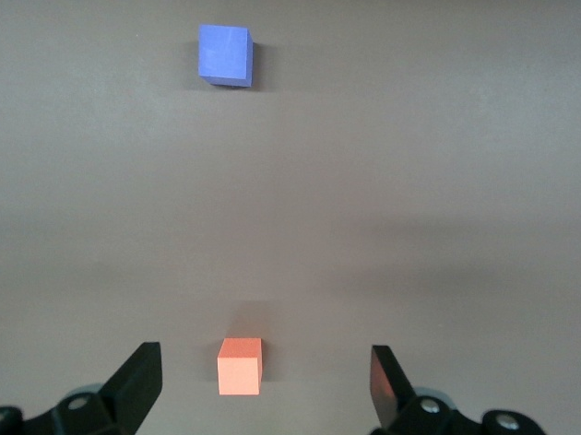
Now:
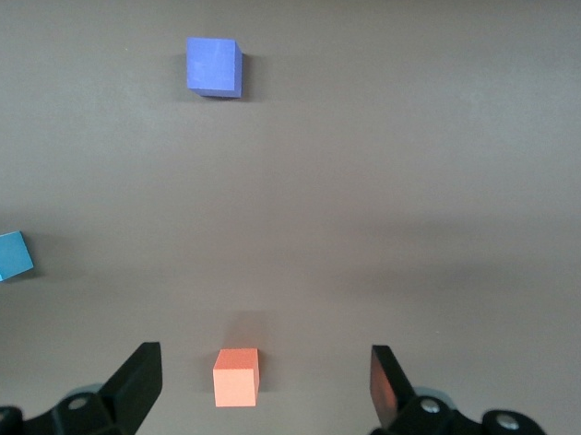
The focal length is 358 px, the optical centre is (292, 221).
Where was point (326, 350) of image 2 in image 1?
[330, 341]
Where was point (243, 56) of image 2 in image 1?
[254, 45]
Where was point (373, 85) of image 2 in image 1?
[383, 77]
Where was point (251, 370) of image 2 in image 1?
[255, 359]
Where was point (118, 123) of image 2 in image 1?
[127, 109]
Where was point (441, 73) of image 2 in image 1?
[451, 67]
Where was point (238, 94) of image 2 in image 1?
[248, 83]
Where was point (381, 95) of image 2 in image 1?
[391, 88]
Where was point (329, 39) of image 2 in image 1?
[341, 30]
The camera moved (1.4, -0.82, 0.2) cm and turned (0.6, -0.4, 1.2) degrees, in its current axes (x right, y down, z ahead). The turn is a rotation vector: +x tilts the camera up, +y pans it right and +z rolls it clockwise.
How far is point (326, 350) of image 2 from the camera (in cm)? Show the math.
In image 1: (330, 341)
Lens distortion: small
Corrected for the turn = (330, 341) rotated by (-0.6, 0.4, -1.2) degrees = (335, 344)
Parallax in x = 335 - 326 = 9 px, too small to triangulate
Depth ~ 58.5 cm
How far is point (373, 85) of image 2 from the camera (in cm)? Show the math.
In image 1: (383, 77)
Lens distortion: small
Corrected for the turn = (383, 77) rotated by (-0.6, 0.4, -1.2) degrees = (382, 79)
Parallax in x = 382 - 373 = 9 px, too small to triangulate
Depth ~ 50.2 cm
